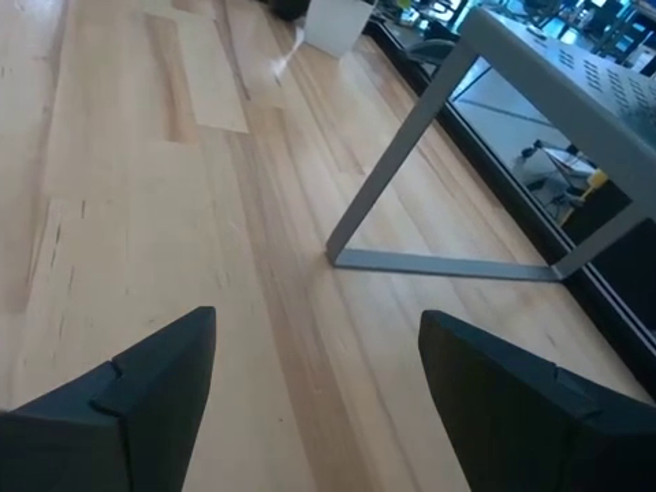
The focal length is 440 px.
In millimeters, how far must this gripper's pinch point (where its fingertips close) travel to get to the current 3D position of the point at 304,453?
105

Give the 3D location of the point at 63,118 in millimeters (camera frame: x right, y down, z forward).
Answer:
(-163, -79, 262)

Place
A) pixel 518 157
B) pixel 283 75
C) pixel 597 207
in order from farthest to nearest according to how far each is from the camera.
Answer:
1. pixel 518 157
2. pixel 597 207
3. pixel 283 75

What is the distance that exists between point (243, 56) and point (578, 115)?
1.161 ft

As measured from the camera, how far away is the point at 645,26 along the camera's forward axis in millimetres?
3219

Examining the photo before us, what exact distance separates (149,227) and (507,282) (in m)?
0.262

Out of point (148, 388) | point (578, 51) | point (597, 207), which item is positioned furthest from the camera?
point (597, 207)

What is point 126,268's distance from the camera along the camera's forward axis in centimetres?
21.0

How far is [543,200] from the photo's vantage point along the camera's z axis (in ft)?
8.125

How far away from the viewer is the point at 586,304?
1.215ft

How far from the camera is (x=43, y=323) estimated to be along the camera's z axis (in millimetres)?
175

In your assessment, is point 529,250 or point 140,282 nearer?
point 140,282

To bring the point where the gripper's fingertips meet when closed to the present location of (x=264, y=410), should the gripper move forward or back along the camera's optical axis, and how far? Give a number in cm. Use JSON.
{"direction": "forward", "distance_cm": 8.4}

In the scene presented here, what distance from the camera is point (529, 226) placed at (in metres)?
0.419

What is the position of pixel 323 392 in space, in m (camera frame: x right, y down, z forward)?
(-0.003, 0.070, 0.213)

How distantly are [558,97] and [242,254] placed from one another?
0.166m

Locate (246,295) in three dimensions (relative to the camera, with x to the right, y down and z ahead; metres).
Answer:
(-0.043, 0.026, 0.232)

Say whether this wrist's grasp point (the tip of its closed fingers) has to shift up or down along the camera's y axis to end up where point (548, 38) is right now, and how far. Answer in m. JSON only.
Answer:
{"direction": "up", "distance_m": 0.105}

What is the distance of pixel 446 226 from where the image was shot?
0.370 metres

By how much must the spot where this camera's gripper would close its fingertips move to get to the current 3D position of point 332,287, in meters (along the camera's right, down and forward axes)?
(0.002, 0.005, 0.155)

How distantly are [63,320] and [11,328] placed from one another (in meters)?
0.019

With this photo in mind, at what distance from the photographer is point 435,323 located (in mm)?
102

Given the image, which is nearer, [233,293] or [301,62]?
[233,293]

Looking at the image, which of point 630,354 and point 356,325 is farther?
point 630,354

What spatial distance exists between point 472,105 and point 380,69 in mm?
2808

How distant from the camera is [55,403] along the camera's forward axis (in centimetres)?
5.7

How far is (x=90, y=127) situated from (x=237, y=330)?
0.536ft
